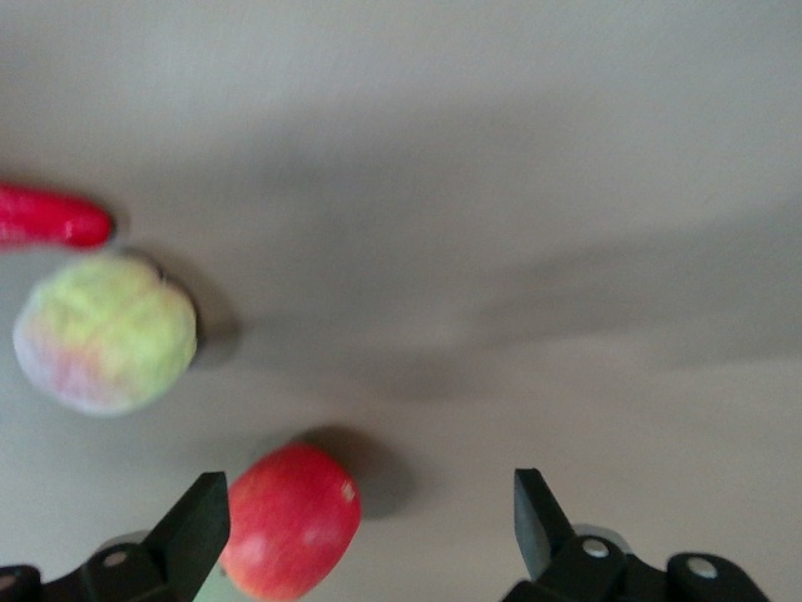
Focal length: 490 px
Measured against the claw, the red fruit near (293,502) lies left.
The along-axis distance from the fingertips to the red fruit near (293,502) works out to 7.5 cm.
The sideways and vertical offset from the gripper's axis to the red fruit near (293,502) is 4.4 cm left and 5.0 cm down.
